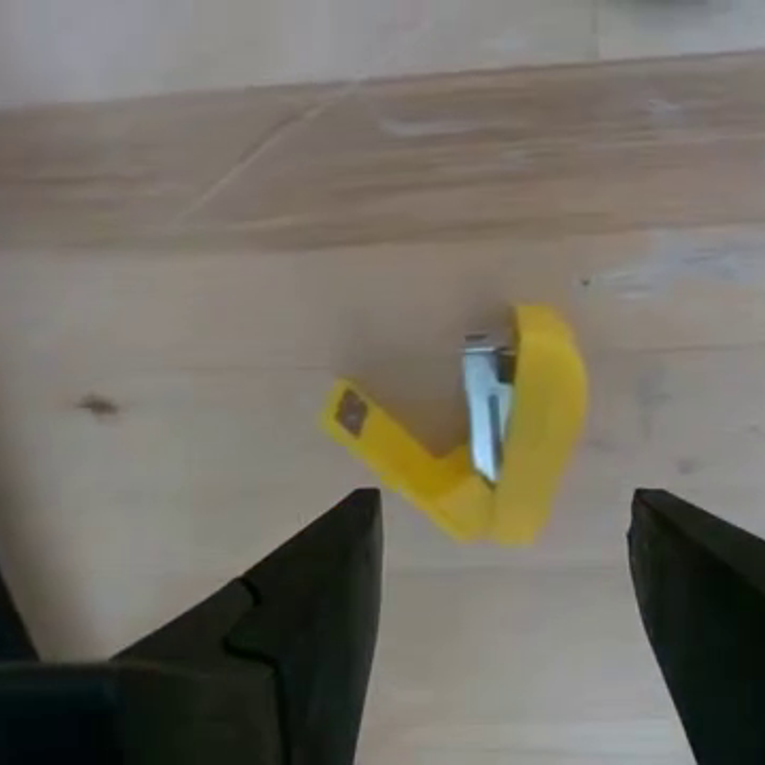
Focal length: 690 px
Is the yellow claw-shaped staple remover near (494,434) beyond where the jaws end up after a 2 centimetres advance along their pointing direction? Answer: No.
